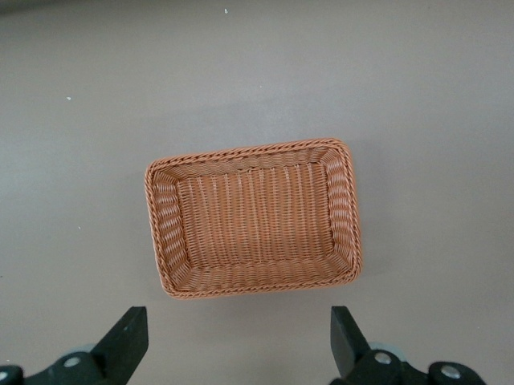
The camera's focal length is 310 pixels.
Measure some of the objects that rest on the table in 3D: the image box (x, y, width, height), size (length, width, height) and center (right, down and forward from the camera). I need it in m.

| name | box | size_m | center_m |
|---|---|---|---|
| brown wicker basket | [145, 139, 216, 159] | [0.339, 0.243, 0.065] | [-0.004, 0.046, 0.545] |

